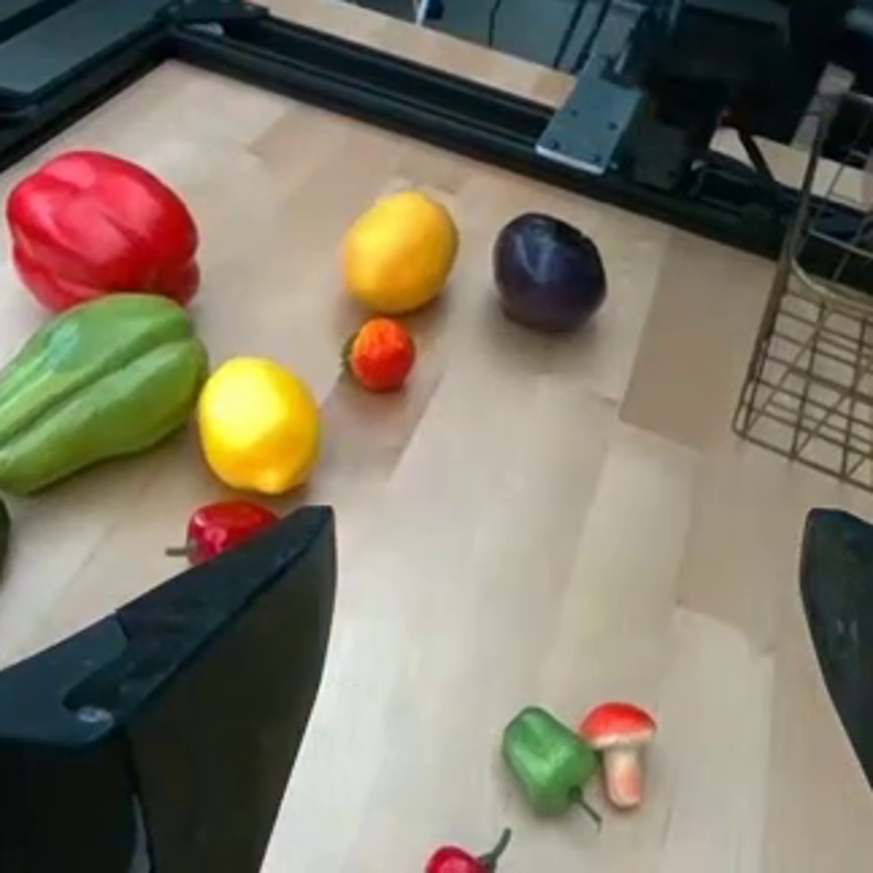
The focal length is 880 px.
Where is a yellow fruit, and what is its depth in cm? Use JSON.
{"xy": [401, 239], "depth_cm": 46.8}
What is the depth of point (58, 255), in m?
0.401
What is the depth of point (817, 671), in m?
0.383
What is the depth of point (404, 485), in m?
0.411
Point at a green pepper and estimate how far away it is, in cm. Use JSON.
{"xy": [552, 760], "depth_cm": 30.8}
